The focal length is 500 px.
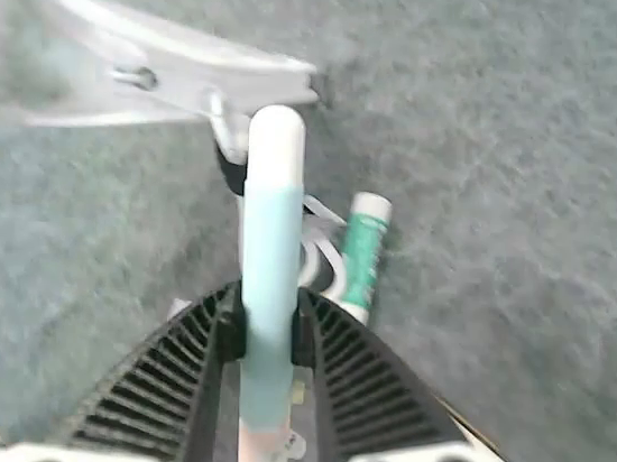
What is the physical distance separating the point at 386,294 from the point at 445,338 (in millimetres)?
37

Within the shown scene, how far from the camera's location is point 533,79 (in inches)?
13.20

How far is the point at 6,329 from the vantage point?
290mm

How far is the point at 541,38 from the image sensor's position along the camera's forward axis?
34.6cm

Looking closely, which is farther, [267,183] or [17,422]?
[17,422]

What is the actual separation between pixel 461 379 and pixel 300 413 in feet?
0.27

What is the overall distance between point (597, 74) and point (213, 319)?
1.082 feet

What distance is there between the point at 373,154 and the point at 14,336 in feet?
0.76

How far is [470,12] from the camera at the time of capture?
357 mm

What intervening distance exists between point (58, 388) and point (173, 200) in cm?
12.2

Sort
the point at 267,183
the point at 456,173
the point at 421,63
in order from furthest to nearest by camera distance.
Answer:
the point at 421,63 > the point at 456,173 > the point at 267,183

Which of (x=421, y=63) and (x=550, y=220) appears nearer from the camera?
(x=550, y=220)

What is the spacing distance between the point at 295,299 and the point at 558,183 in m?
0.22

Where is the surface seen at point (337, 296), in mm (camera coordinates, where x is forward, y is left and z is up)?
(263, -15, -34)

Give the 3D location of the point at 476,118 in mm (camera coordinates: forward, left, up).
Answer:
(326, -108, 73)

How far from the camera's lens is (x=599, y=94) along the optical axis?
329 mm

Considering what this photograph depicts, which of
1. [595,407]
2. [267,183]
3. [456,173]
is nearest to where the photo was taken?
[267,183]

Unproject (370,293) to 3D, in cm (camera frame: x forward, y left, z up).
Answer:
(26.4, -3.2, -3.2)

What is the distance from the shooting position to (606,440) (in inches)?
9.63

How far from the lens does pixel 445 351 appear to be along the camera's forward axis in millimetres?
264

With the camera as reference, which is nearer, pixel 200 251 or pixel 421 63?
pixel 200 251

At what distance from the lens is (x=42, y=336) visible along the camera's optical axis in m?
0.29

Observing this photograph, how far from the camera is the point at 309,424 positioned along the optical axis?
25.7cm
